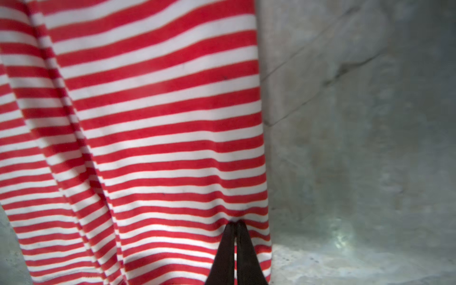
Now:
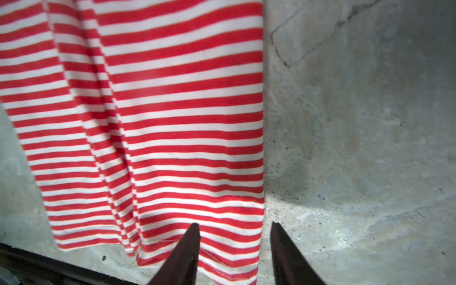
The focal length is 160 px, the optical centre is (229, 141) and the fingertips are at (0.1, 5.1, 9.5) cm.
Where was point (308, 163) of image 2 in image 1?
[297, 225]
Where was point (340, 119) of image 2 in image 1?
[331, 182]
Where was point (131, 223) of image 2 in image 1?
[115, 270]
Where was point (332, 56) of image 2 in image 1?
[319, 116]
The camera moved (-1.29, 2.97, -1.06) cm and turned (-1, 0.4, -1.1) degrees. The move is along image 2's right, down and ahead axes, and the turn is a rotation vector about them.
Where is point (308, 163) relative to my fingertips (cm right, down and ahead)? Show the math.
Match in image 1: (297, 225)
Lens distortion: small
Without the rotation = (297, 225) rotated by (1, -0.4, 1.1) degrees = (294, 222)
Shift in y = 222 - 163 = 59 px
Pixels from centre = 222 - 141 = 81 px
Depth = (focal length * move down - pixels from centre * move ahead) / shift = (160 * 2.97 - 81 * (-1.06)) / 59 = (475.2 - (-85.86)) / 59 = 561.06 / 59 = 9.5 cm
Right of the camera = (x - centre x) * depth / focal length = (308 - 229) * 9.5 / 160 = 4.7 cm
Down from the camera = (y - centre y) * depth / focal length = (163 - 141) * 9.5 / 160 = 1.3 cm
Offset = (right, down, depth) - fingertips = (4.7, 1.3, 9.5) - (0.1, 5.1, 9.5) = (4.6, -3.8, 0.0) cm
Is that point where the fingertips would close? no
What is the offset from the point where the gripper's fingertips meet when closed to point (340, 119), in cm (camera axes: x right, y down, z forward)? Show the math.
Match in image 1: (331, 182)
Lens distortion: small
Without the rotation = (331, 182) rotated by (1, -0.4, 1.1) degrees = (328, 181)
Shift in y = 181 - 119 = 62 px
Pixels from centre = 181 - 141 = 40 px
Depth = (focal length * move down - pixels from centre * move ahead) / shift = (160 * 2.97 - 40 * (-1.06)) / 62 = (475.2 - (-42.4)) / 62 = 517.6 / 62 = 8.3 cm
Right of the camera = (x - centre x) * depth / focal length = (340 - 229) * 8.3 / 160 = 5.8 cm
Down from the camera = (y - centre y) * depth / focal length = (119 - 141) * 8.3 / 160 = -1.1 cm
Offset = (right, down, depth) - fingertips = (5.8, -1.1, 8.3) - (0.1, 5.1, 9.5) = (5.7, -6.2, -1.2) cm
Is that point where the fingertips would close? no
